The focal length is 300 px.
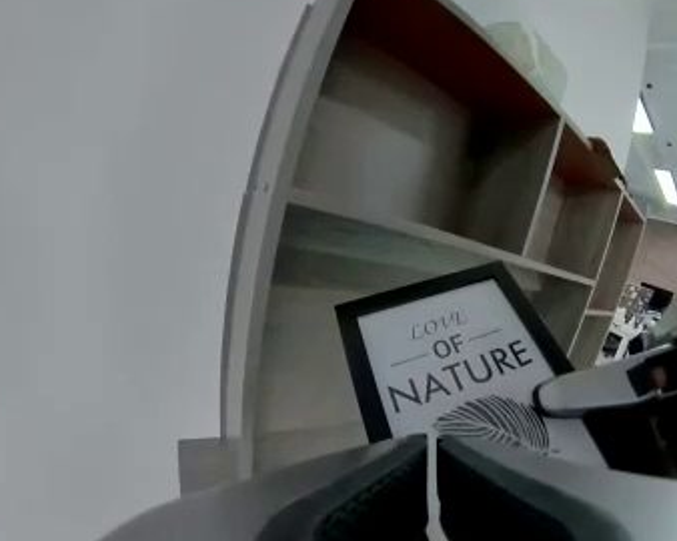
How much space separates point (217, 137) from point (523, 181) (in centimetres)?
38.2

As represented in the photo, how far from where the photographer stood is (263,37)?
0.294m

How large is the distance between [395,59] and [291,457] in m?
0.552

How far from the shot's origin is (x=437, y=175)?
0.420 meters

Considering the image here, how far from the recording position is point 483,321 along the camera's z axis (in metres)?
0.200

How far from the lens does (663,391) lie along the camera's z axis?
0.357 feet

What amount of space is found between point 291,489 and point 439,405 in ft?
0.410

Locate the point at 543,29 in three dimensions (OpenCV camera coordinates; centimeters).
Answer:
(36.1, -49.1, 41.4)

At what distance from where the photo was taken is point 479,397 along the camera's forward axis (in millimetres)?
165

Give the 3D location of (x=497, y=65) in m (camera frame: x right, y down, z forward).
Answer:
(0.161, -0.234, 0.269)

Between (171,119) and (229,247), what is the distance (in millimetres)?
147

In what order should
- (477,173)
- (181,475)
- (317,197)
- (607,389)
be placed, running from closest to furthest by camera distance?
1. (607,389)
2. (317,197)
3. (181,475)
4. (477,173)

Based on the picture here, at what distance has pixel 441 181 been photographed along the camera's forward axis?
16.72 inches

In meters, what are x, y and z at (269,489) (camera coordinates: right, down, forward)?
(-0.021, 0.057, 0.071)

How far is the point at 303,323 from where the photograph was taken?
40.6 cm

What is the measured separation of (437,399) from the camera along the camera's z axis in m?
0.170

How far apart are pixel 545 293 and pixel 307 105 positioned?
63.6 centimetres

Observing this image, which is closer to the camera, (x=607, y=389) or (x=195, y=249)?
(x=607, y=389)

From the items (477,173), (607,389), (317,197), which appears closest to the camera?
(607,389)

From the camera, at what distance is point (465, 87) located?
1.147 feet

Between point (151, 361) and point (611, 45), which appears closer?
point (151, 361)

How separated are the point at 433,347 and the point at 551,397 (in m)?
0.085

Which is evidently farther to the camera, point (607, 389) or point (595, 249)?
point (595, 249)
